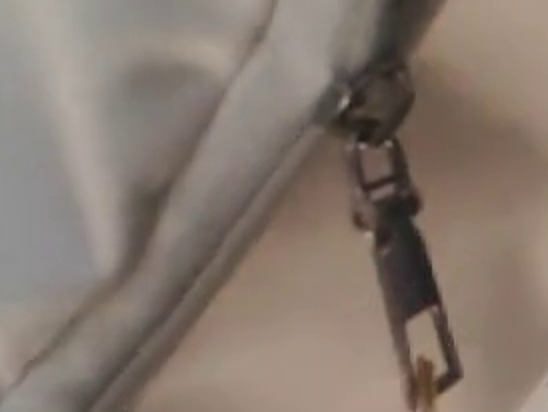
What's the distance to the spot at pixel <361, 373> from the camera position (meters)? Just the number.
0.191
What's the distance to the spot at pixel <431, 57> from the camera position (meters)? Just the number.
0.164
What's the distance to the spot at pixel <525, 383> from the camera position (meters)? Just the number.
0.216
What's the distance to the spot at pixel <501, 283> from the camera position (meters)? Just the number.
0.195
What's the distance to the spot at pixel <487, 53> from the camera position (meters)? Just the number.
0.167
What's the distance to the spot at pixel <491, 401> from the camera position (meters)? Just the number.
0.211
